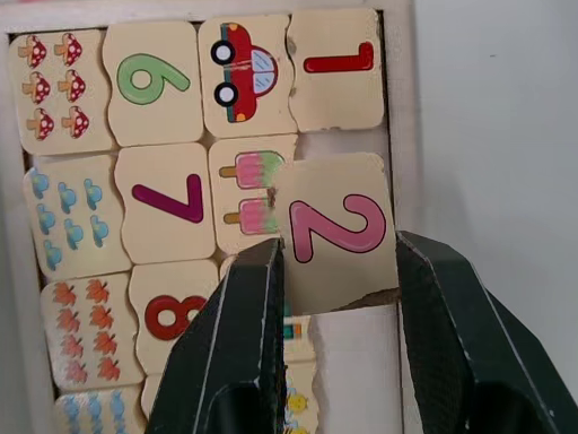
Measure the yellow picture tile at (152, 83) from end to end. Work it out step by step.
Real size: about 3.5 cm
Opposite edges: (148, 23), (157, 143)
Size in the image = sqrt((157 - 148)^2 + (143 - 23)^2) = 120 px
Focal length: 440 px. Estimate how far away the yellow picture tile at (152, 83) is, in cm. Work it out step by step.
Distance from the camera = focal length * real size / size in the image = 440 * 3.5 / 120 = 12.8 cm
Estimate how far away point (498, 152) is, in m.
0.140
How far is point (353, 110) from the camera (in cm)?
13.2
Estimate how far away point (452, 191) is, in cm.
14.0
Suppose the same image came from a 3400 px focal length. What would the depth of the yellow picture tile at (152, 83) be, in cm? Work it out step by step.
Distance from the camera = focal length * real size / size in the image = 3400 * 3.5 / 120 = 99.2 cm
